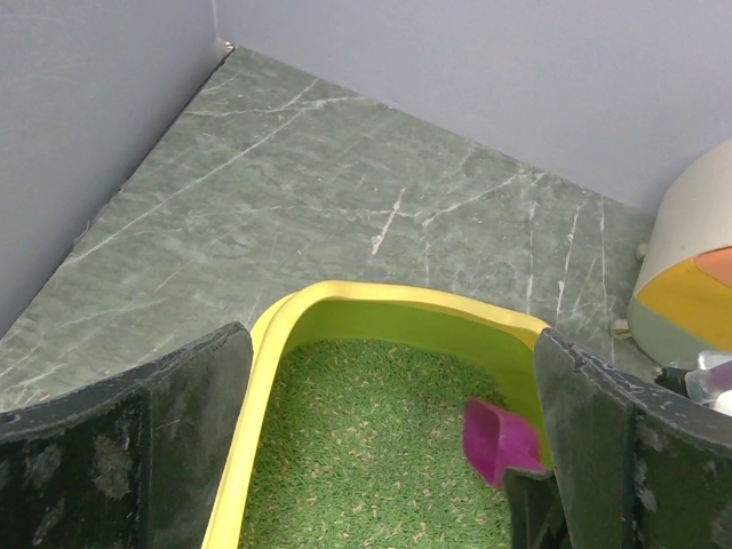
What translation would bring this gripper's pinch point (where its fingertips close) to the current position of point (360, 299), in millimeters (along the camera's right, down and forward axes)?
(-11, 2, 262)

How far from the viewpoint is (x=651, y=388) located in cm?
9.3

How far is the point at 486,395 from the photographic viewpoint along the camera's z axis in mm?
493

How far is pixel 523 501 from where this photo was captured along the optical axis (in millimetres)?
291

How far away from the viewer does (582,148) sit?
610 mm

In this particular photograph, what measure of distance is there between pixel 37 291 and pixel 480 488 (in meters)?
0.463

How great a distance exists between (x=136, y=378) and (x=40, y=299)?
1.548 ft

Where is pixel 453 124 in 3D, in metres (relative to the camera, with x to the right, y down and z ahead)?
(0.119, -0.203, 0.660)

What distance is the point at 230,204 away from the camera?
1.869 feet

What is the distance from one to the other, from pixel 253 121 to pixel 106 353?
31.9 cm

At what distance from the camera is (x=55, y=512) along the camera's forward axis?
0.072m

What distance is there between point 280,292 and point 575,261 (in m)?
0.361

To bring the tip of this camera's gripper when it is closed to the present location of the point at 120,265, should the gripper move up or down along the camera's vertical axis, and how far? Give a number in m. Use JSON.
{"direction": "up", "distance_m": 0.027}

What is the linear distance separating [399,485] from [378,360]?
116 millimetres

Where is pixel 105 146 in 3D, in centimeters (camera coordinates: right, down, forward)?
(-27.0, -13.3, 54.1)

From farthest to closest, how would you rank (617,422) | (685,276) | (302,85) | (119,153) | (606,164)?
(302,85)
(606,164)
(119,153)
(685,276)
(617,422)

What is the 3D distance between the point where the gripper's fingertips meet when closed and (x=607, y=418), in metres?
0.071

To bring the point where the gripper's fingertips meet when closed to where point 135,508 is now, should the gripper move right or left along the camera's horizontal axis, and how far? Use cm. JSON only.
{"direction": "left", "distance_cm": 4.9}

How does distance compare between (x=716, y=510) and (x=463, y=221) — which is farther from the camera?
(x=463, y=221)

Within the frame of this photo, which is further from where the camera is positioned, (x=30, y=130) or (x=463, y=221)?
(x=463, y=221)

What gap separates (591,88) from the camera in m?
0.540

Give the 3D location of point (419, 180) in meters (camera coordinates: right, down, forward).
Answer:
(0.069, -0.119, 0.623)

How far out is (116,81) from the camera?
522mm

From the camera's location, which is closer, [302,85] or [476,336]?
[476,336]

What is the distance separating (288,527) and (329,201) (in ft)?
1.133

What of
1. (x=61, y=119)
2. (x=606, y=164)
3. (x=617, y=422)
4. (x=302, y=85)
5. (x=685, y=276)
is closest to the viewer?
(x=617, y=422)

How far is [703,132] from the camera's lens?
20.78 inches
